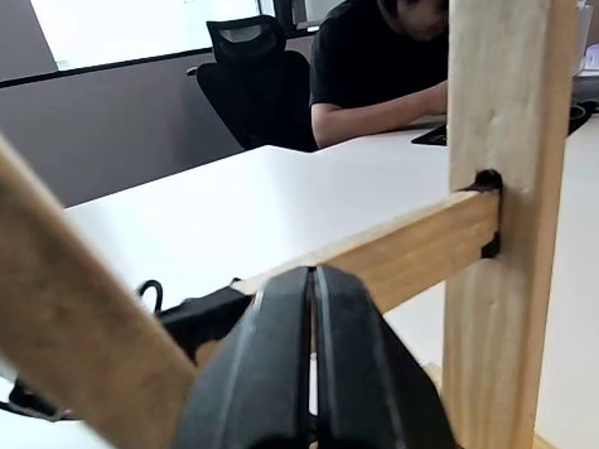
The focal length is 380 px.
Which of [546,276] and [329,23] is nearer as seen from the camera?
[546,276]

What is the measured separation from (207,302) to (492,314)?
113 millimetres

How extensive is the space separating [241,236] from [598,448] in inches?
14.88

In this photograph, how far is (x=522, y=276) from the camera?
0.444 feet

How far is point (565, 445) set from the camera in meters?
0.176

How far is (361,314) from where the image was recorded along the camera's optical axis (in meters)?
0.074

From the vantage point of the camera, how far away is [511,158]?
130 mm

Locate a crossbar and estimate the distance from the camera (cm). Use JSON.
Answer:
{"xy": [397, 247], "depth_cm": 12.1}

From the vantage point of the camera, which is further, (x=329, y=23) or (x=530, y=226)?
(x=329, y=23)

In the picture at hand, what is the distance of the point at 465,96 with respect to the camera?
0.137m

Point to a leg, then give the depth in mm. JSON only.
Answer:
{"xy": [511, 133], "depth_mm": 128}

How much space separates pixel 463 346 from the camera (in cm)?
16.2

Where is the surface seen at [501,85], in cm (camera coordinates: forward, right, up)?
(12.7, 6.4, 4.4)

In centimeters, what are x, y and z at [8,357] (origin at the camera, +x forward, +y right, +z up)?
(7.7, -6.0, -2.7)

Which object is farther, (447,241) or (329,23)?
(329,23)

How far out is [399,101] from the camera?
878 millimetres

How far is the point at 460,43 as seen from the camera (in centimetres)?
13.4
